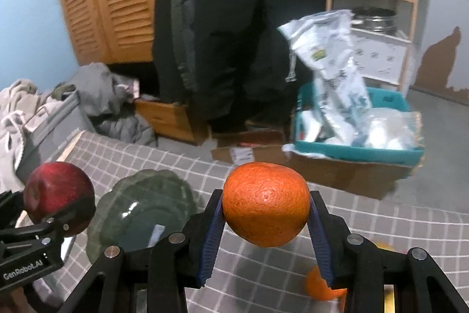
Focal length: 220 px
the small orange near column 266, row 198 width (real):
4.2 centimetres
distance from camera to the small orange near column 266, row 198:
9.7 centimetres
